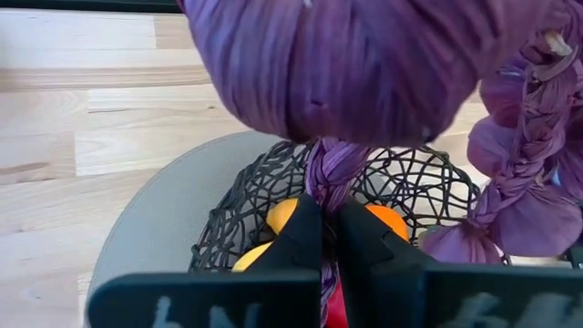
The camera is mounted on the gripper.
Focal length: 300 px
Guess how far point x=215, y=60 is from the lens.
Roughly 6.9 cm.

distance from camera to point x=452, y=97?
Roughly 6.9 cm.

Report the depth value at point x=223, y=54.
Roughly 6.7 cm.

please estimate depth for point x=284, y=255
Roughly 6.4 cm.

Is point x=360, y=67 nearer the camera than point x=208, y=213, or is it the reverse?
Point x=360, y=67.

What's the range from the camera to point x=486, y=28?
Roughly 6.6 cm.

